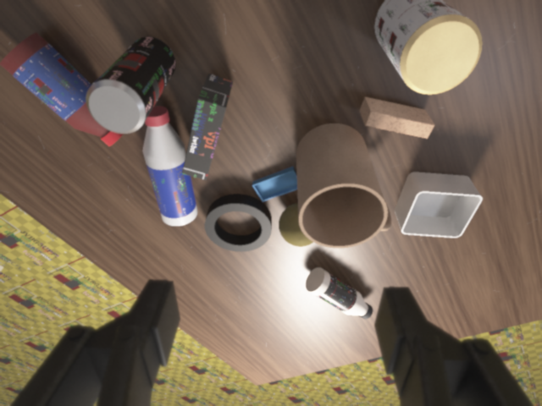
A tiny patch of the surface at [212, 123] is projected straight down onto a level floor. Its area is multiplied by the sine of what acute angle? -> About 90°
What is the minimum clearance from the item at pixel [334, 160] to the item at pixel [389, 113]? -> About 2.5 centimetres
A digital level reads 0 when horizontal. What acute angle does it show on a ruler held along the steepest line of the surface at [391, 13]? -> About 90°
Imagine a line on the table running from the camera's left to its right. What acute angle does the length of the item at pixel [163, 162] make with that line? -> About 89°
